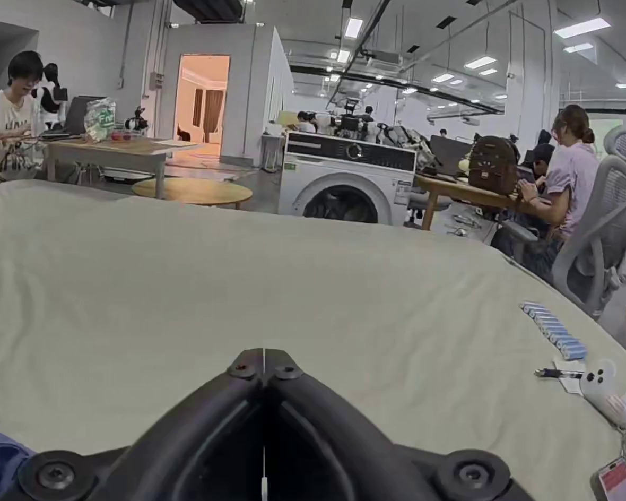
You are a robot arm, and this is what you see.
**Question:** Distance from pixel 236,17 to pixel 431,343 in inches? No need to be exact. Tell me briefly.
**Answer:** roughly 261 inches

**Question:** Give me the depth of pixel 0,257. Measure in inches. No need to be exact. Tell me briefly.
**Answer:** Its depth is about 14 inches.

**Question:** please estimate depth for pixel 431,343
Measure in inches. No need to be exact. Tell me briefly.
**Answer:** About 17 inches from the camera.

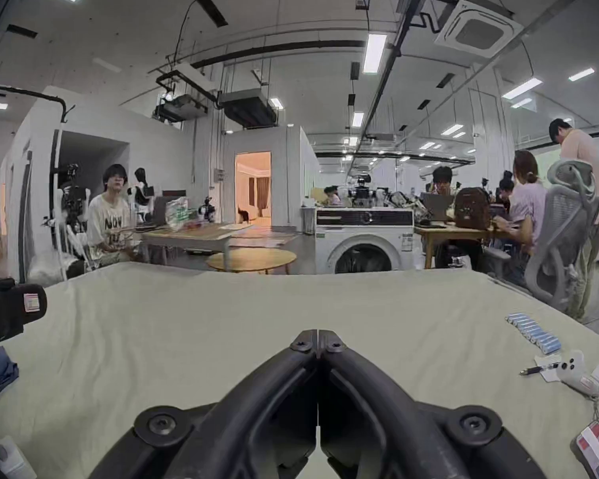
**Question:** Distance from pixel 201,125 to pixel 260,137 in inches? No need to be exact. Tell me briefly.
**Answer:** roughly 71 inches

**Question:** Give me the depth of pixel 420,162. Measure in inches. No need to be exact. Tell me briefly.
**Answer:** Its depth is about 278 inches.

**Question:** please estimate depth for pixel 264,354
Measure in inches. No need to be exact. Tell me briefly.
**Answer:** About 17 inches from the camera.

